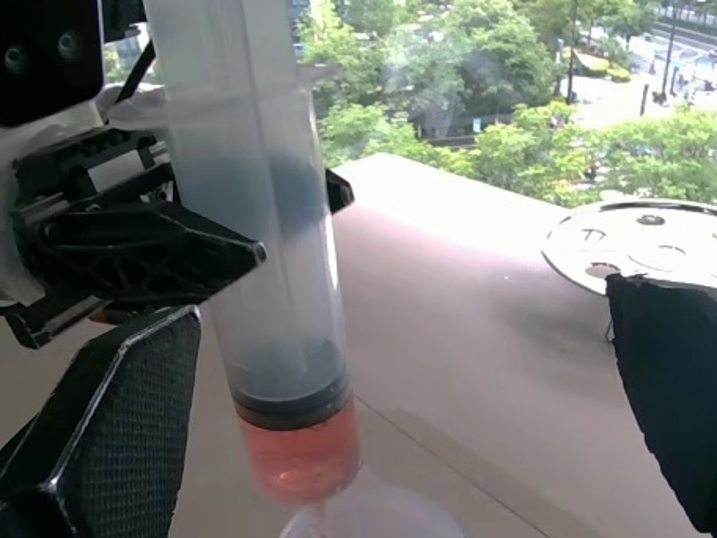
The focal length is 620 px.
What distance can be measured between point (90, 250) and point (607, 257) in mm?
479

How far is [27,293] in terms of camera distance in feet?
0.640

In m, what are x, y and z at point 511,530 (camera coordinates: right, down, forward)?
(0.087, 0.150, 0.350)

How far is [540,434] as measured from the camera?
1.367 feet

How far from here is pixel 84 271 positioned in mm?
178

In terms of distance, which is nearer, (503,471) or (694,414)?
(694,414)

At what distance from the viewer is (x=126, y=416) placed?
7.3 centimetres

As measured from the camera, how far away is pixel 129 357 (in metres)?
0.077

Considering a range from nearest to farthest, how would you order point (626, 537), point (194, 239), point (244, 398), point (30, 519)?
point (30, 519), point (194, 239), point (244, 398), point (626, 537)

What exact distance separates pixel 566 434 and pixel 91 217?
1.139 ft

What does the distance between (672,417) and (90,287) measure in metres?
0.157

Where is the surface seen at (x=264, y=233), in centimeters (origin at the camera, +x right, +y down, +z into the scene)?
(-2.7, -1.0, 18.0)

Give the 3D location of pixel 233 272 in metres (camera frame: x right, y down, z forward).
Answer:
(-0.033, 0.001, 0.160)

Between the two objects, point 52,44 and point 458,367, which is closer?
point 52,44

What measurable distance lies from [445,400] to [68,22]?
1.175 ft

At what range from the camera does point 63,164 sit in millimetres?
182

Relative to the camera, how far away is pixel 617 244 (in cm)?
57.3

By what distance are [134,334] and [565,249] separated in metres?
0.535

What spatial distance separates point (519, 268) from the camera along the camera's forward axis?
619 mm

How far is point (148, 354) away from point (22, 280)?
139mm

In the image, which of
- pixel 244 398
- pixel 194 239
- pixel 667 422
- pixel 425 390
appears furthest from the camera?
pixel 425 390

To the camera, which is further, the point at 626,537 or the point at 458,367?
the point at 458,367

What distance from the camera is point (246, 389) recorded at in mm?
206
